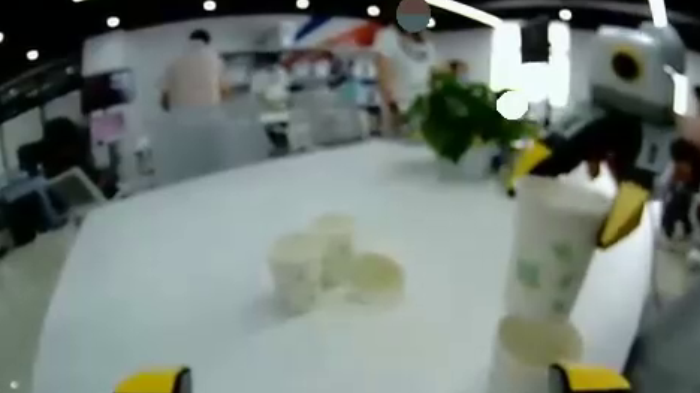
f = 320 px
Prompt: If a laser dot intended for the cream paper cup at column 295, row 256 fell on the green plant, would the dot be off to the left or right of where it should be?
Response: Right.

Prompt: If the green plant and the cream paper cup were lined up directly in front of the lens without changing how far each is from it, which would be at least partly hidden, the cream paper cup or the green plant?
Response: The green plant.

Prompt: If someone said the green plant is farther from the camera than the cream paper cup, would they be right or wrong?
Response: Right.

Prompt: In which direction, rightward or leftward from the camera, would a sideways sweep of the green plant bring it into contact with the cream paper cup?
Response: Leftward.

